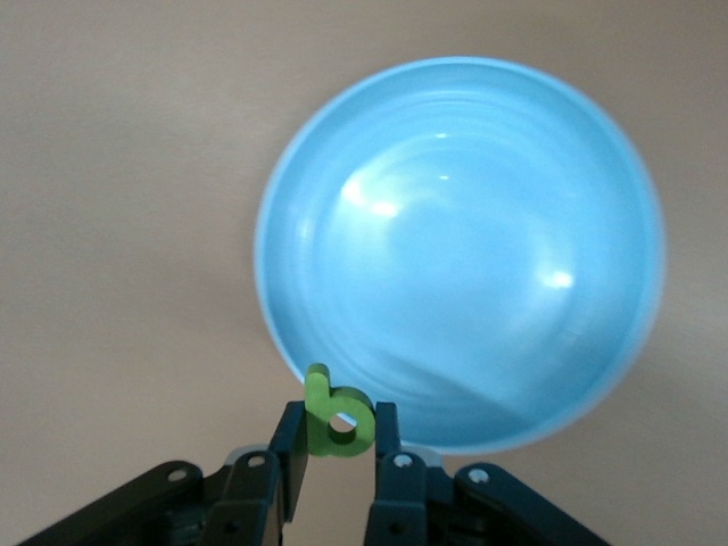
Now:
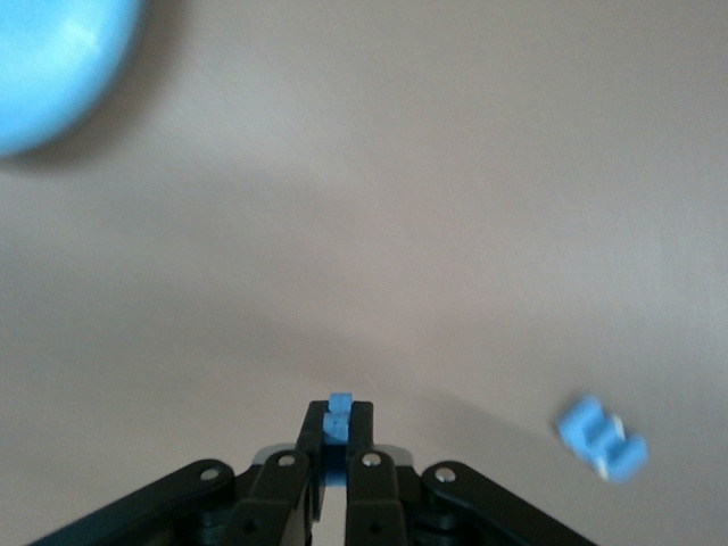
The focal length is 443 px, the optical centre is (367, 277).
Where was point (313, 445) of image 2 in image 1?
on the gripper
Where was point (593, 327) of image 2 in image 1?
out of view
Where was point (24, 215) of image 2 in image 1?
hidden
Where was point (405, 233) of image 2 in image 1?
out of view
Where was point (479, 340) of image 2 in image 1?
out of view
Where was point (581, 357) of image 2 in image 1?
out of view
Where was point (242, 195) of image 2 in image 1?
[674, 473]
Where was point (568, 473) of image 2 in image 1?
out of view
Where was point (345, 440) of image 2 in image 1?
on the gripper
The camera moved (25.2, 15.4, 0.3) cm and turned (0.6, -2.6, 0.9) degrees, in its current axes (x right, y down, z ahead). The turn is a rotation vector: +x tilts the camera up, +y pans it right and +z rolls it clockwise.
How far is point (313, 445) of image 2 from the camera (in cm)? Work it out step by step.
In image 1: it moves with the camera, so can't triangulate
Depth by eye ≈ 13.0 cm
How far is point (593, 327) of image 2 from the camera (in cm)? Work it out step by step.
In image 1: out of view, so can't triangulate
Depth by eye ≈ 21.6 cm
